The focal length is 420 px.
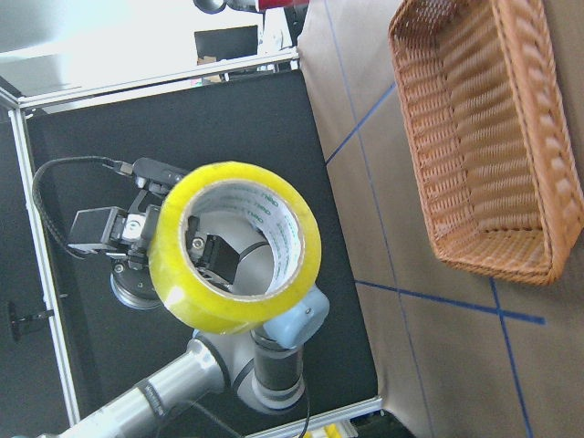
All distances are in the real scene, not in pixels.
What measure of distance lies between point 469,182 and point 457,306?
250 millimetres

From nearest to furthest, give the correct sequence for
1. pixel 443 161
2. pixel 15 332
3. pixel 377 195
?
pixel 443 161 < pixel 377 195 < pixel 15 332

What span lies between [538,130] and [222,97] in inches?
45.60

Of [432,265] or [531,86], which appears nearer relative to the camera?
[531,86]

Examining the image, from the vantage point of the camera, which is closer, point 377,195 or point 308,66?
point 377,195

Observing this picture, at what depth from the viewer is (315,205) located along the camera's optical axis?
1390 millimetres

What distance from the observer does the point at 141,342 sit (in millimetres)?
1276

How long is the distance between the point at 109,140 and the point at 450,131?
3.654 ft

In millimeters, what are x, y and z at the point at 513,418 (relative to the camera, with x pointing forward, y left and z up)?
(623, -326, -298)

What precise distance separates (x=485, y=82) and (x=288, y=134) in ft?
3.090

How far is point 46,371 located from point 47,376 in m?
0.014

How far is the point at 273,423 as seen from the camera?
126.0cm

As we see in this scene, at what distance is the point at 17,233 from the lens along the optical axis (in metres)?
1.264

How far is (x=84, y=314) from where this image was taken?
50.07 inches

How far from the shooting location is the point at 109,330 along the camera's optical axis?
127.2 centimetres

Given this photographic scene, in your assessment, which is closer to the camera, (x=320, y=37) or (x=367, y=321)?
(x=320, y=37)

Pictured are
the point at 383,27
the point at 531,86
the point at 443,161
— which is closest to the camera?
the point at 531,86

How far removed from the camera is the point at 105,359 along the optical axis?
1263 millimetres

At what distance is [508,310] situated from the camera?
1.887 ft

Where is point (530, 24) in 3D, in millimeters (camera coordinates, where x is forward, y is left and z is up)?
(391, -221, 180)

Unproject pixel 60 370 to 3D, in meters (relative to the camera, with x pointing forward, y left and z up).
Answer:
(1.218, 0.672, -0.441)

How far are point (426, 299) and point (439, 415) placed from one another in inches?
10.94

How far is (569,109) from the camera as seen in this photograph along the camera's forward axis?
1.302ft
